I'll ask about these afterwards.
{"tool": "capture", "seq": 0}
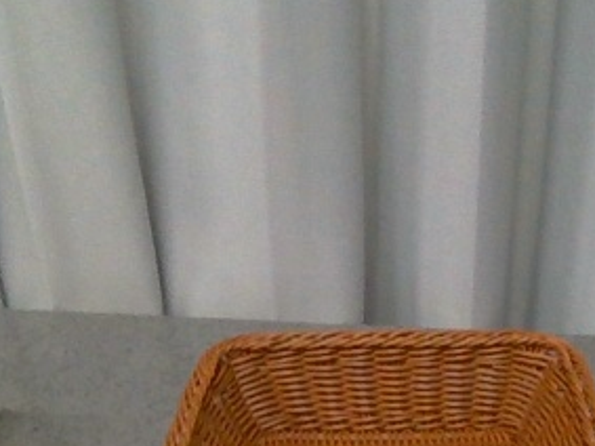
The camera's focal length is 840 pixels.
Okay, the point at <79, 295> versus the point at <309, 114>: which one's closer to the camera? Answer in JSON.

{"value": "point at <309, 114>"}

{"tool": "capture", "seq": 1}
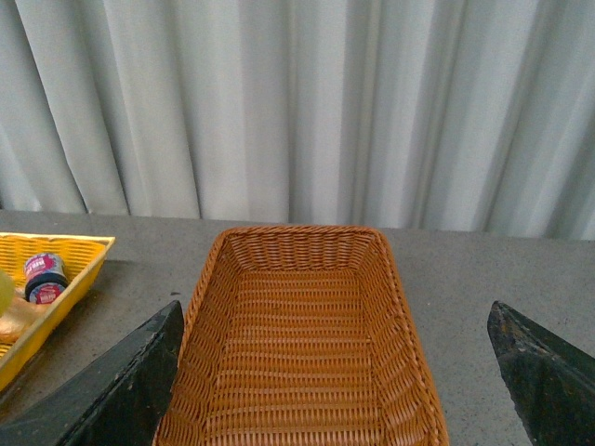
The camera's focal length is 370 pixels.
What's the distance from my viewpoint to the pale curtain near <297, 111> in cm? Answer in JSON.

{"value_cm": 61}

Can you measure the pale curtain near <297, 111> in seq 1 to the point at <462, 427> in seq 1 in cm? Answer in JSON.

{"value_cm": 49}

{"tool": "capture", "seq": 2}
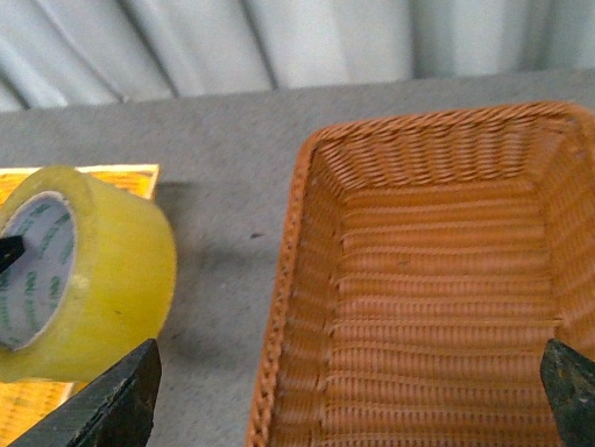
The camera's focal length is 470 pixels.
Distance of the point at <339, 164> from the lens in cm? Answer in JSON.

{"value_cm": 44}

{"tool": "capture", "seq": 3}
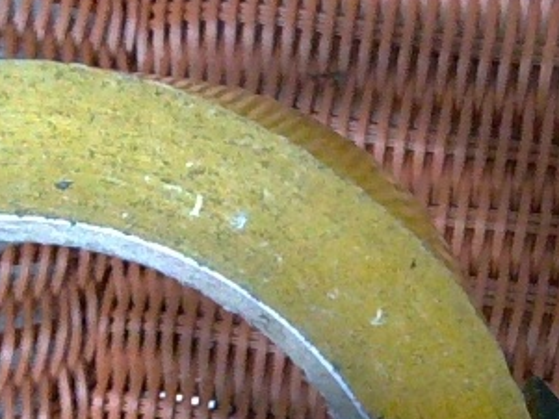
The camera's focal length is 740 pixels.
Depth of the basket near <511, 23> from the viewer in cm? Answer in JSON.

{"value_cm": 18}

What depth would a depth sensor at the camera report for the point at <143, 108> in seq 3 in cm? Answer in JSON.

{"value_cm": 7}

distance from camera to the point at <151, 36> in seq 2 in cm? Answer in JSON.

{"value_cm": 56}

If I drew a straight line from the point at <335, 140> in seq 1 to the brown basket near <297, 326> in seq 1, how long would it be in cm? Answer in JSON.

{"value_cm": 32}

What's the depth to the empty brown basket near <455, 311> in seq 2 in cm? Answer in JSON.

{"value_cm": 36}

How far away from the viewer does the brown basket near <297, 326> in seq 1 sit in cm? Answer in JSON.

{"value_cm": 45}

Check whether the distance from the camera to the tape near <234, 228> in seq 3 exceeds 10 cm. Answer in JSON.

{"value": false}

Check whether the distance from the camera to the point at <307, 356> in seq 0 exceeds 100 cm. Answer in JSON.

{"value": false}

